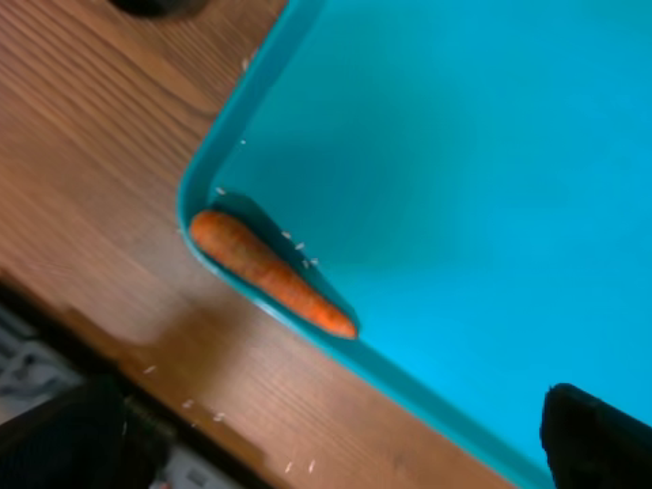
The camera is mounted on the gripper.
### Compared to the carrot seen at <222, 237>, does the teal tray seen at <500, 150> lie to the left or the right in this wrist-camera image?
right

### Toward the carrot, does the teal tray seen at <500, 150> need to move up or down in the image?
down

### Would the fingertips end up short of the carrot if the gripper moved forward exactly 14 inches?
No.

